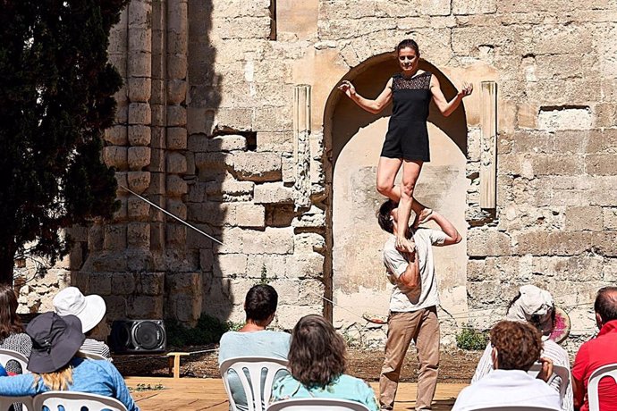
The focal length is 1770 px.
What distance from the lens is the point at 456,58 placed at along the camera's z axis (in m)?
17.3

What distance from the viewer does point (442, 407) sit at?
1134 centimetres

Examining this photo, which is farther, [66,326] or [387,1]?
[387,1]

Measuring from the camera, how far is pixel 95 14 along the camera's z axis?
14296 mm

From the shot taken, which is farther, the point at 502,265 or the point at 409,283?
the point at 502,265

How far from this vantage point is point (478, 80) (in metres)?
17.2

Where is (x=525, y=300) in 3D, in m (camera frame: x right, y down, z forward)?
(0.99, 0.44, 8.12)

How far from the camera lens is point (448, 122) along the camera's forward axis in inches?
695

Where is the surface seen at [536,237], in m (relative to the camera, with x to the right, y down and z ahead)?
(2.18, 0.30, 16.92)

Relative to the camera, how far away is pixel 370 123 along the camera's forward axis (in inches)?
710

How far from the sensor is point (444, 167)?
17.7 meters

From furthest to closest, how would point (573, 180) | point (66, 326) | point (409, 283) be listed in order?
point (573, 180), point (409, 283), point (66, 326)

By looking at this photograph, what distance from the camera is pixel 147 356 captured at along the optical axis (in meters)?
15.7

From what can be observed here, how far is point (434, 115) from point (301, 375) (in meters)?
11.0

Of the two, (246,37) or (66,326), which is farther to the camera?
(246,37)

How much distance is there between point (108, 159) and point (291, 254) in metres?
2.08

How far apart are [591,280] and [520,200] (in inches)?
41.0

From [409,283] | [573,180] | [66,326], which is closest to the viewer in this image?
[66,326]

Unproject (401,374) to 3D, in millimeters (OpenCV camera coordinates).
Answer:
(784, 1422, 14888)

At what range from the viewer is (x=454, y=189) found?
1764 cm

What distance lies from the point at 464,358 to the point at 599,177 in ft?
7.10

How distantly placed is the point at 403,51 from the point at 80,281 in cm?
711

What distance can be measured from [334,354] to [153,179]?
11056mm
